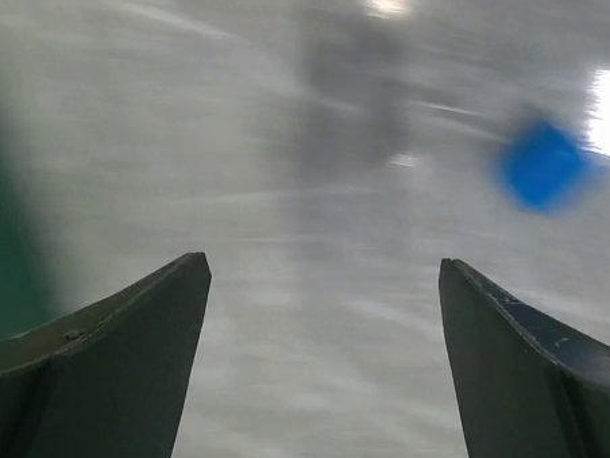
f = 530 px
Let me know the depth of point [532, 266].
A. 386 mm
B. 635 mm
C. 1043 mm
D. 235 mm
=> D.
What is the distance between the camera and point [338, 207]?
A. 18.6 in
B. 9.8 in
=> B.
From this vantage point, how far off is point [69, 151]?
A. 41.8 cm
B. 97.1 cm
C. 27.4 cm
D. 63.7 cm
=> C.
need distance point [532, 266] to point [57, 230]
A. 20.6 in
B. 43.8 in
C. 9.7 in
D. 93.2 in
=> C.
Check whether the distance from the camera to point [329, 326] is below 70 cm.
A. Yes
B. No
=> A.
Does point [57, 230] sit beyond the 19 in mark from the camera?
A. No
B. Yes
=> A.
